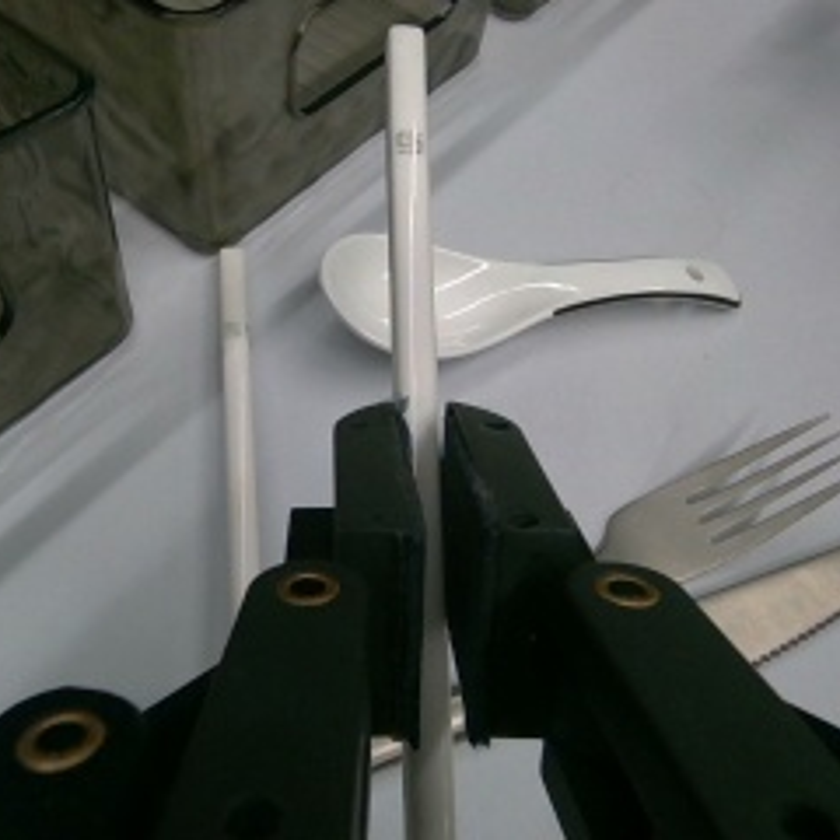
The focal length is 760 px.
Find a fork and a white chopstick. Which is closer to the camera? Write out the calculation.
Fork: pixel (694, 523), depth ≈ 20.0 cm
White chopstick: pixel (407, 295), depth ≈ 11.2 cm
Depths: 11.2 < 20.0
Closer to the camera: white chopstick
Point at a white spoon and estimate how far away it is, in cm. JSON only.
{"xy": [495, 295], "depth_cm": 22.1}
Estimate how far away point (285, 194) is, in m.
0.240
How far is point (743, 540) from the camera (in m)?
0.199
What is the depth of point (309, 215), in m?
0.244
